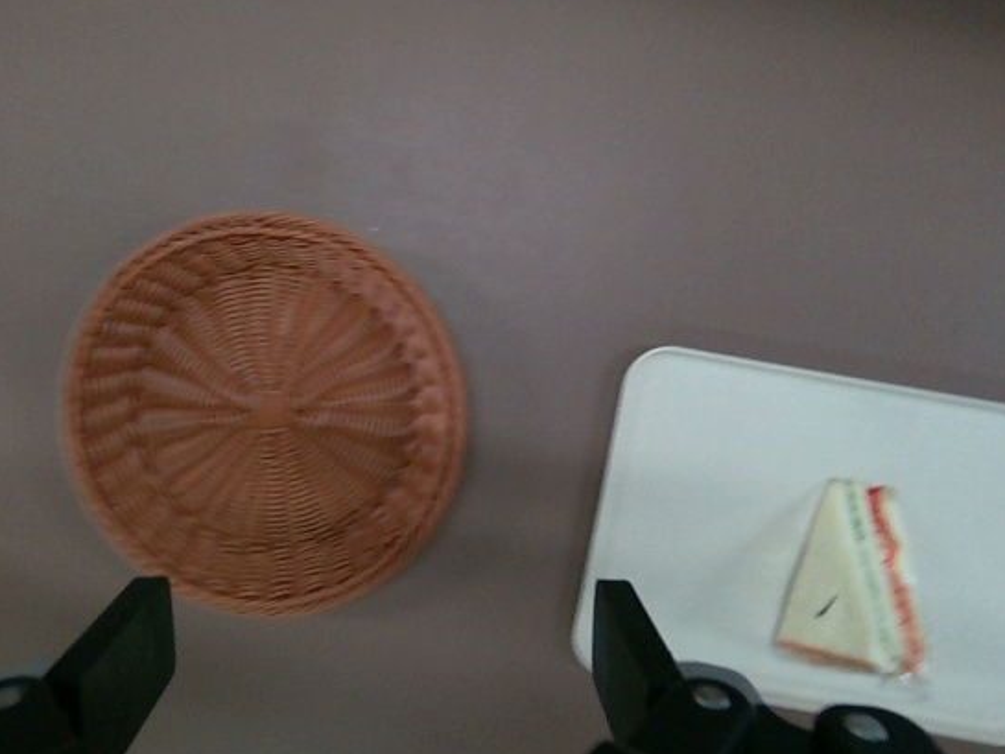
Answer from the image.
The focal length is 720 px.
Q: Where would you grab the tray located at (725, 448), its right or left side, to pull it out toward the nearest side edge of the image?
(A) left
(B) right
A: B
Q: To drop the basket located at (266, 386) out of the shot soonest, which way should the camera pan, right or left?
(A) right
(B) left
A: A
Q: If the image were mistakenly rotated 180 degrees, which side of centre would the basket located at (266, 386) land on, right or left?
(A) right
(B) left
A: A
